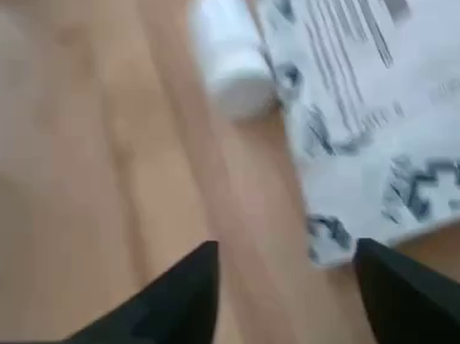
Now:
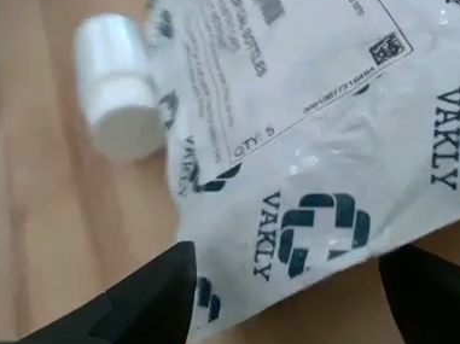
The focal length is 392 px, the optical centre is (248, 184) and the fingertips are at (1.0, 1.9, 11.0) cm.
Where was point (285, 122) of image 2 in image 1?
[412, 103]
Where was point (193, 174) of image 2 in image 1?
[323, 138]
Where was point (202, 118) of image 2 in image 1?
[328, 92]
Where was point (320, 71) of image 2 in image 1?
[444, 66]
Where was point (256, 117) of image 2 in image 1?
[384, 97]
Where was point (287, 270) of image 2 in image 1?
[415, 216]
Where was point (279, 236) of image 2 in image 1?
[407, 190]
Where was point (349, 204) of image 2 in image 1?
out of view
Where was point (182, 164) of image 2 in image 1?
[310, 129]
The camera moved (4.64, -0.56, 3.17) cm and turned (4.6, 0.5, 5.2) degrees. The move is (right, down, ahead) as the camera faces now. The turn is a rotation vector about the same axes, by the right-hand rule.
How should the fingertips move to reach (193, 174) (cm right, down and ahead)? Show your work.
Match in image 1: (323, 138)
Lens distortion: small
Corrected for the turn = (323, 138) rotated by (-4.6, -0.5, -5.2) degrees = (316, 163)
Shift in x = 316 - 193 = 123 px
Pixels from centre = 316 - 248 = 68 px
Depth = (focal length * move right - pixels from centre * move ahead) / shift = (392 * 4.64 - 68 * 3.17) / 123 = (1818.88 - 215.56) / 123 = 1603.32 / 123 = 13.0 cm
Right of the camera = (x - centre x) * depth / focal length = (193 - 248) * 13.0 / 392 = -1.8 cm
Down from the camera = (y - centre y) * depth / focal length = (174 - 184) * 13.0 / 392 = -0.3 cm
From the fingertips = (right, down, depth) - fingertips = (-1.8, -0.3, 13.0) - (1.0, 1.9, 11.0) = (-2.8, -2.2, 2.0) cm
Between the fingers? no
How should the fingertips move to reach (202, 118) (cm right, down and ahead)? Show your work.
Match in image 1: (328, 92)
Lens distortion: small
Corrected for the turn = (328, 92) rotated by (-4.6, -0.5, -5.2) degrees = (316, 118)
Shift in x = 316 - 202 = 114 px
Pixels from centre = 316 - 248 = 68 px
Depth = (focal length * move right - pixels from centre * move ahead) / shift = (392 * 4.64 - 68 * 3.17) / 114 = (1818.88 - 215.56) / 114 = 1603.32 / 114 = 14.1 cm
Right of the camera = (x - centre x) * depth / focal length = (202 - 248) * 14.1 / 392 = -1.7 cm
Down from the camera = (y - centre y) * depth / focal length = (118 - 184) * 14.1 / 392 = -2.4 cm
From the fingertips = (right, down, depth) - fingertips = (-1.7, -2.4, 14.1) - (1.0, 1.9, 11.0) = (-2.7, -4.3, 3.1) cm
Between the fingers? no
